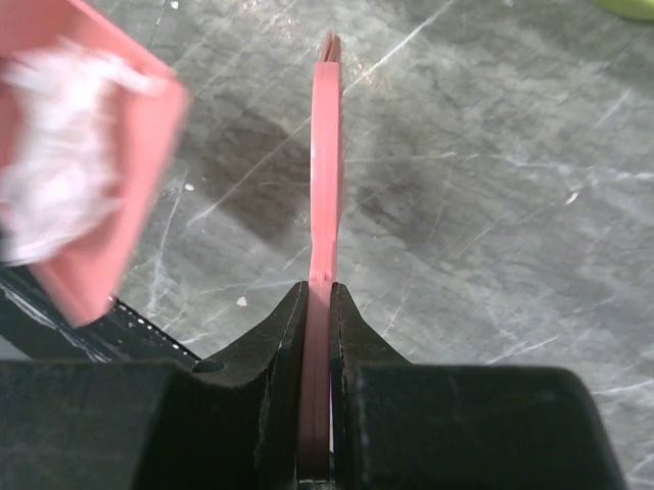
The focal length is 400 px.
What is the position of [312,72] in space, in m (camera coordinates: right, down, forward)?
(-0.017, -0.126, 0.297)

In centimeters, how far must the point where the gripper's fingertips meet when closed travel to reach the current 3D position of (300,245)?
17.6

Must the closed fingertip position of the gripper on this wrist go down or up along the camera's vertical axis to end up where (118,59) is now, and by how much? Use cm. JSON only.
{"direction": "up", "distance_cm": 10.7}

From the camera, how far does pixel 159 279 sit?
14.25 inches

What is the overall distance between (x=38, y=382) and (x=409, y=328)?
0.974 feet

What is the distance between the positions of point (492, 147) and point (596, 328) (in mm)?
147

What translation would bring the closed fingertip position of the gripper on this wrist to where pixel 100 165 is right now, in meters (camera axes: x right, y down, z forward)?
(-0.115, -0.058, 0.055)

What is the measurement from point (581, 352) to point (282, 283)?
230 mm

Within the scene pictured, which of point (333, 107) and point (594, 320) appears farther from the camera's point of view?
point (594, 320)

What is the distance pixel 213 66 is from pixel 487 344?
0.302m

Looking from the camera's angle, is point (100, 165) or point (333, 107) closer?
point (333, 107)

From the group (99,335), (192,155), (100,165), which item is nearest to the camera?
(100,165)

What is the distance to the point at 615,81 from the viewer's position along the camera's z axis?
0.826 ft

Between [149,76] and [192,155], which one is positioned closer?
[149,76]

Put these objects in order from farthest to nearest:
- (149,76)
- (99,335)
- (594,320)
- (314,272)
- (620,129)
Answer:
(99,335)
(594,320)
(620,129)
(149,76)
(314,272)

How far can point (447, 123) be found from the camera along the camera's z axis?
280 millimetres

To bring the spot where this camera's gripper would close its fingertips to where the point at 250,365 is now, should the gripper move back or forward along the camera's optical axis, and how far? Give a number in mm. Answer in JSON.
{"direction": "back", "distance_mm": 74}

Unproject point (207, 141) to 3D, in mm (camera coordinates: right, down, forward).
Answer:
(-103, -83, 326)

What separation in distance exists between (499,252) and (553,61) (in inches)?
5.14

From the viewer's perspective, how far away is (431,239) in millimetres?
297

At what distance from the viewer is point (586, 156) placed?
0.864 ft

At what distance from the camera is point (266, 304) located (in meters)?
0.340

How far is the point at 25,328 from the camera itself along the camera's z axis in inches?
16.03

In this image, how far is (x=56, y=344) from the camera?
0.401 meters

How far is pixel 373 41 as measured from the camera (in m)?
0.282

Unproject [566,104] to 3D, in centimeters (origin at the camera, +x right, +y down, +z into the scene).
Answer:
(15.2, -9.1, 26.1)

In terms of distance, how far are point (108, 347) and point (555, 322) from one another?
39.5cm
